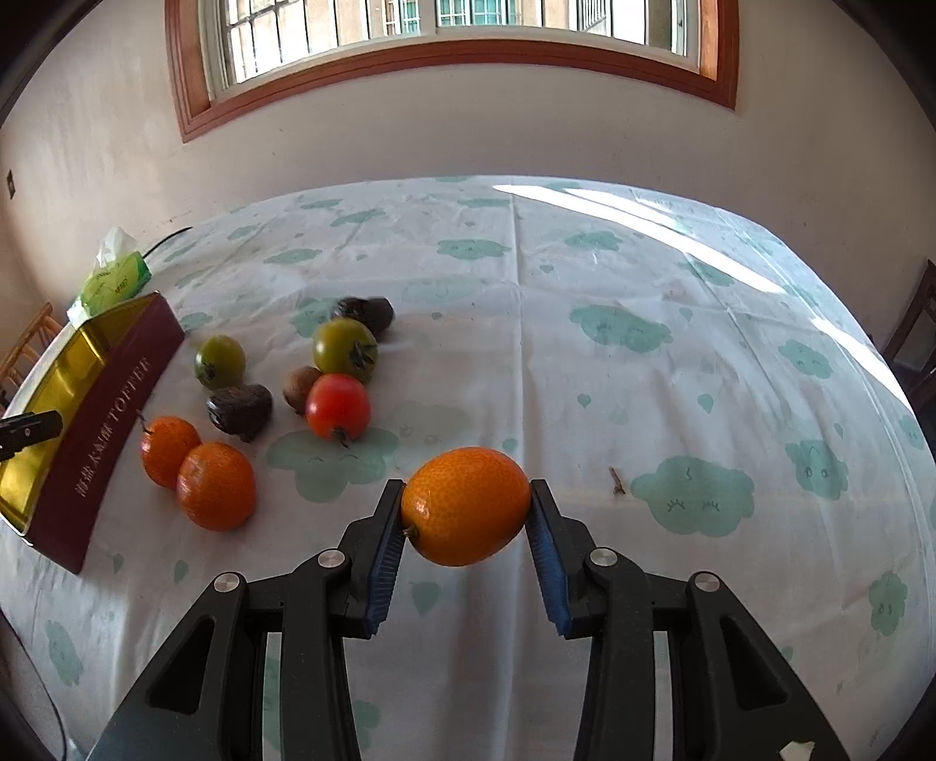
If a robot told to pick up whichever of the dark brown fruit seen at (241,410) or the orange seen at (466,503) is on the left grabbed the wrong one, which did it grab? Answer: the orange
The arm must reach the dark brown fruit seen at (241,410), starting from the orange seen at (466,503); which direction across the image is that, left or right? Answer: left
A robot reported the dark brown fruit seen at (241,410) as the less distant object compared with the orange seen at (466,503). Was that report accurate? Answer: no
